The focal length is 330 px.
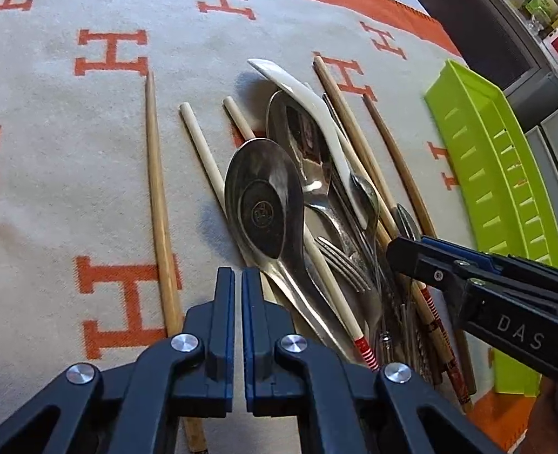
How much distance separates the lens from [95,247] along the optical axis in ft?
0.428

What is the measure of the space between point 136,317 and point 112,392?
0.070 meters

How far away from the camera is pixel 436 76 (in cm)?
32.3

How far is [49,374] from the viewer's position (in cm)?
10.4

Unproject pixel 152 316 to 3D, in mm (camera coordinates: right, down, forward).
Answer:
(-53, 40, 133)

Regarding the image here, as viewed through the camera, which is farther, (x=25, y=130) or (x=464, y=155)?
(x=464, y=155)

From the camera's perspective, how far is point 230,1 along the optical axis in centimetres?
22.3

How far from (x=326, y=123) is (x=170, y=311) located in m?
0.127

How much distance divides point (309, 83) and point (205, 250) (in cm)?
14.4

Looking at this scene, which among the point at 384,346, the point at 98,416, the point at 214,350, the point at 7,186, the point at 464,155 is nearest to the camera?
the point at 98,416

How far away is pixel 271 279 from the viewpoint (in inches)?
6.20

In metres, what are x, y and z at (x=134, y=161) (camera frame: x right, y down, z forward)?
(-0.071, -0.032, 0.150)

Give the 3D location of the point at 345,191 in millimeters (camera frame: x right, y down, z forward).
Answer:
(37, -19, 181)

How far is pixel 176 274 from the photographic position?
143 mm

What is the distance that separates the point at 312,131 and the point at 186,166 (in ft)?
0.233

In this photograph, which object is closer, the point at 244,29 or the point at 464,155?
the point at 244,29

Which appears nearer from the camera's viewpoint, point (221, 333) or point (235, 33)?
point (221, 333)

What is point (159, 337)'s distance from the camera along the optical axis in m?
0.131

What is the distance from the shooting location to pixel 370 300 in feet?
0.576

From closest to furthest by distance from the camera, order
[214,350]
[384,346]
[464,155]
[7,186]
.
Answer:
1. [214,350]
2. [7,186]
3. [384,346]
4. [464,155]

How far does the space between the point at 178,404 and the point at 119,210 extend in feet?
0.334

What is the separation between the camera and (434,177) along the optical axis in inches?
9.77

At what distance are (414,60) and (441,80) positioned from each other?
6.7cm
